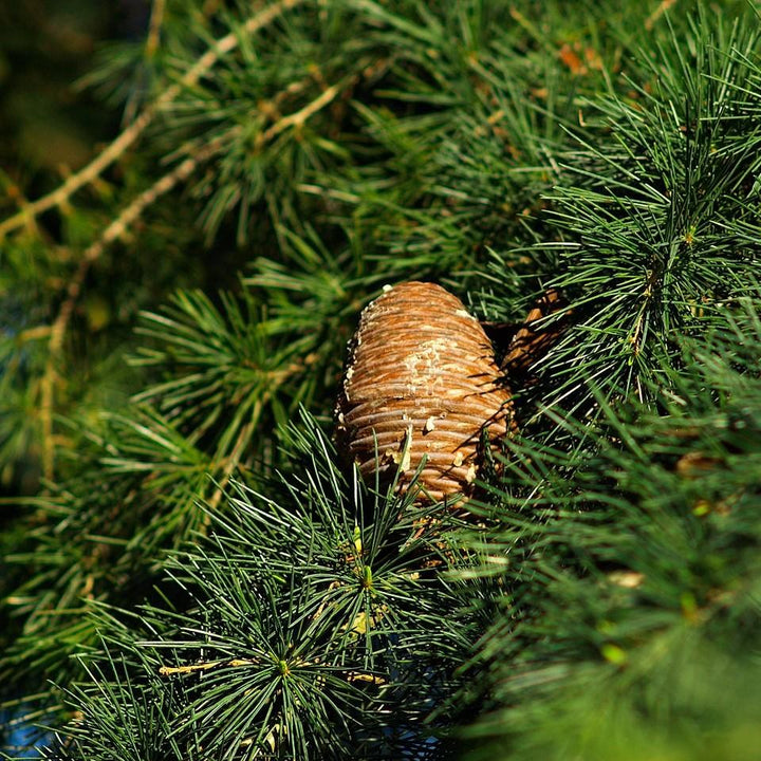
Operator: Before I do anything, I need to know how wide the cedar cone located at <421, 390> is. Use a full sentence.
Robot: The physical width of the cedar cone located at <421, 390> comes out to 6.0 centimetres.
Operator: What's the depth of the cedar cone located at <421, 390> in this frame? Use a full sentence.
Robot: The distance between the lens and the cedar cone located at <421, 390> is 39.5 centimetres.
